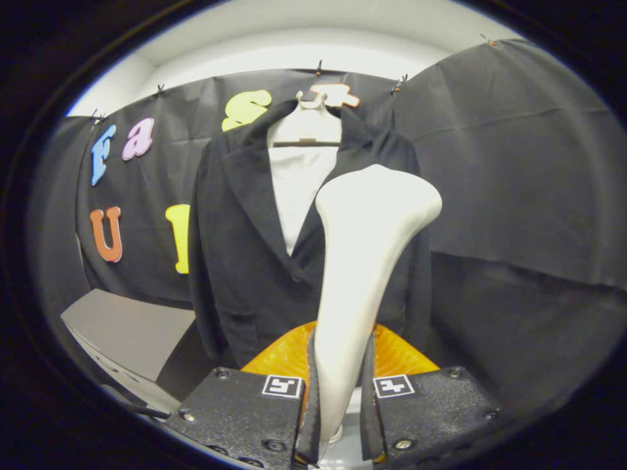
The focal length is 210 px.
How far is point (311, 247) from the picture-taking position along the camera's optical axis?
32.3 centimetres

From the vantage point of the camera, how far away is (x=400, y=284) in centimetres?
31.9

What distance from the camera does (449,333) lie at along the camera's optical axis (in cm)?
44.7

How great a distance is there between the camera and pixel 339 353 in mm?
98

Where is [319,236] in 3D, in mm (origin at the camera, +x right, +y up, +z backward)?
(8, -3, -326)

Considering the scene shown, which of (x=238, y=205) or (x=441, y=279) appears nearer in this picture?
(x=238, y=205)

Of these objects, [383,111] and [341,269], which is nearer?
[341,269]

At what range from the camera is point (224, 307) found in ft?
1.077

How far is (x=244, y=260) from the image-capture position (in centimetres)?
31.8

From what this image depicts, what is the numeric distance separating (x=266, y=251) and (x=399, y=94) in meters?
0.941

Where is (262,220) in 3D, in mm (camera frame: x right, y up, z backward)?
(-75, 25, -302)

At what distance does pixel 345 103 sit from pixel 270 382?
960 millimetres

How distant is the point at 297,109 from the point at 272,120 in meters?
0.058

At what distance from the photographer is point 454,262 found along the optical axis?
1.489 ft

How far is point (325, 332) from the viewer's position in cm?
10.7

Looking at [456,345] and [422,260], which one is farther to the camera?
[456,345]

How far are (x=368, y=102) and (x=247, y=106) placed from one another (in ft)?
1.678
